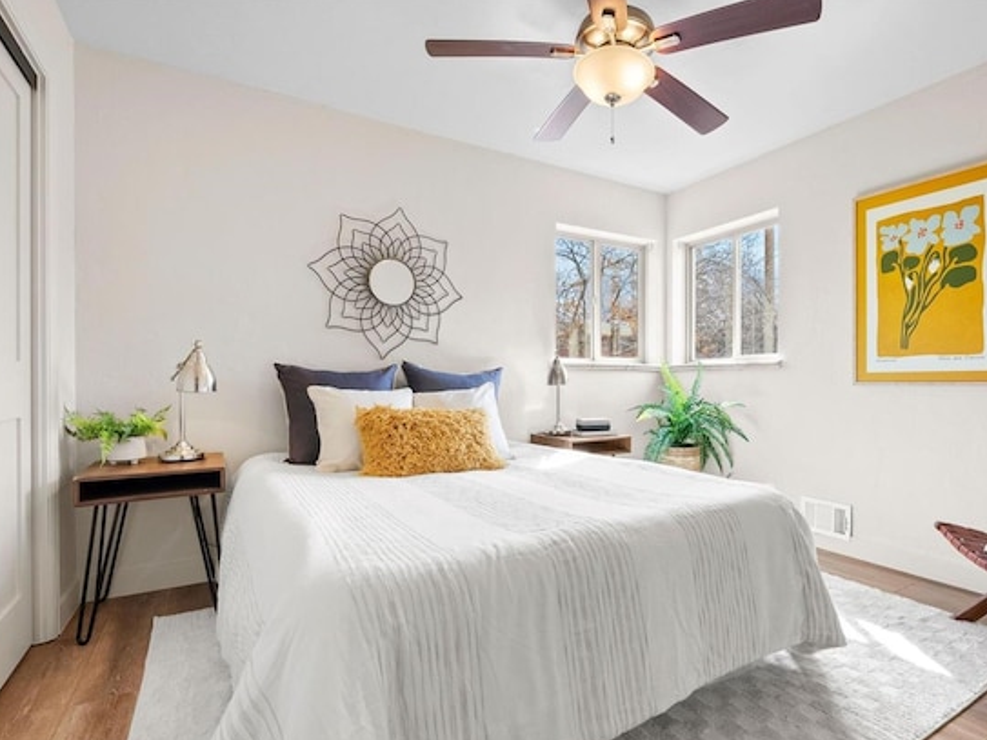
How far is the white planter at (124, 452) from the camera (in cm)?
231.6
